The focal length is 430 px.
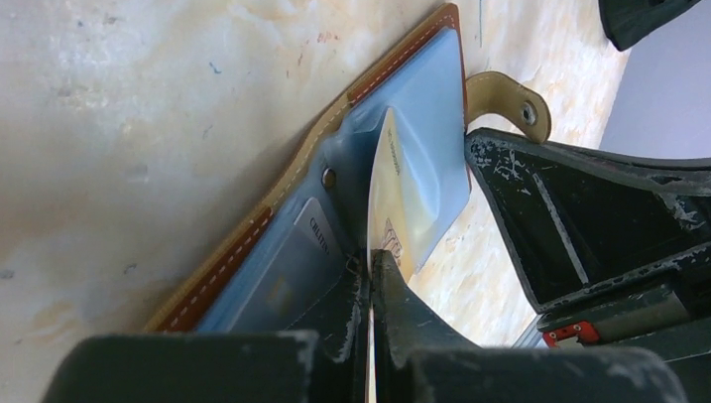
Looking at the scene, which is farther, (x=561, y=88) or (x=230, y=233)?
(x=561, y=88)

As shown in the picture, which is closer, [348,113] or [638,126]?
[348,113]

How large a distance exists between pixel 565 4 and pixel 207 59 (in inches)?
9.30

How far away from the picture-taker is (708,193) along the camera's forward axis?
123 mm

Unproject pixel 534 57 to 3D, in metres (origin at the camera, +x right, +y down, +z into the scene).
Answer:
(0.102, -0.082, 0.239)

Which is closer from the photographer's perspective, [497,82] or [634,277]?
[634,277]

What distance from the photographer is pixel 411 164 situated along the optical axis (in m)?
0.165

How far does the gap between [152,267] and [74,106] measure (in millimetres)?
39

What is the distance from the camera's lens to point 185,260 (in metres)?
0.106

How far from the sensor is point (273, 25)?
0.337 ft

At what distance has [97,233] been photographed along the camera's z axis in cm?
8.8

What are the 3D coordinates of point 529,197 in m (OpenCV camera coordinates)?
(0.070, -0.002, 0.169)

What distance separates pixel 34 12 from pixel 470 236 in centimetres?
22.8

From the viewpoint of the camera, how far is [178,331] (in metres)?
0.107

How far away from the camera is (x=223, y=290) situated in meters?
0.115

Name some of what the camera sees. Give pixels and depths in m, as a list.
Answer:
- gold credit card (387, 189): 0.150 m
- grey card (287, 267): 0.127 m

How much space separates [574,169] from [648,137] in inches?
17.84

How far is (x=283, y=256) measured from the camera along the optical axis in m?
0.125
